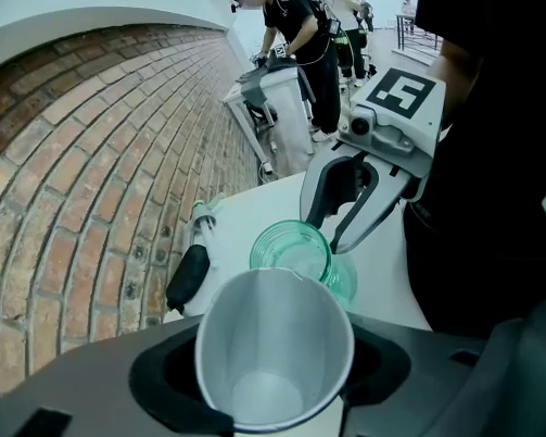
Under 30 centimetres from the camera, point x=365, y=234? (Y/N)
Y

Under 78 centimetres from the camera, point x=152, y=175? (Y/N)
Y

Under 30 centimetres from the camera, point x=317, y=170? (Y/N)
Y

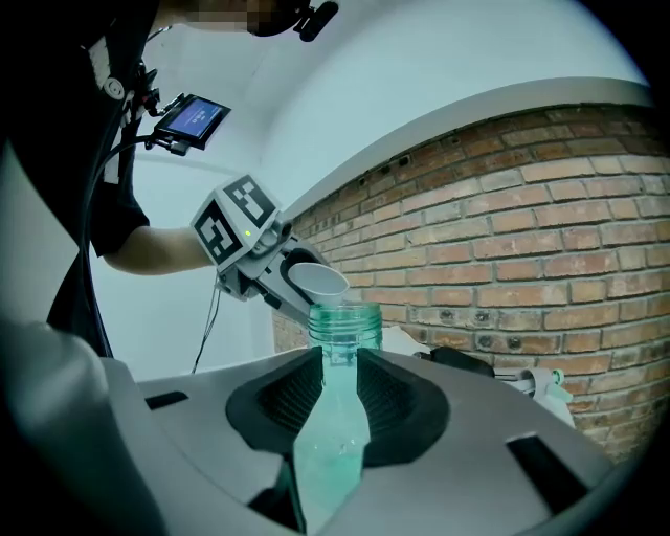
Under 81 centimetres from the camera, point x=233, y=342? (Y/N)
N

Under 49 centimetres from the camera, point x=210, y=284? (Y/N)
N

Under 50 centimetres from the camera, point x=231, y=162? (Y/N)
N

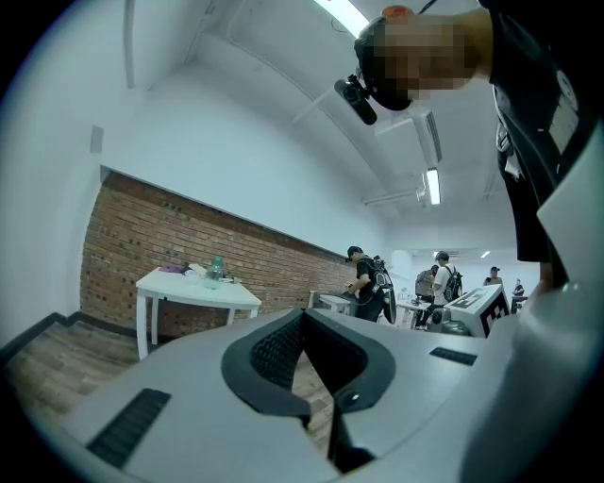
Under 110 centimetres from the camera, point x=401, y=171? (Y/N)
N

Under 80 centimetres from the camera, point x=304, y=204? (Y/N)
N

Under 87 centimetres from the camera, point x=302, y=282? (Y/N)
N

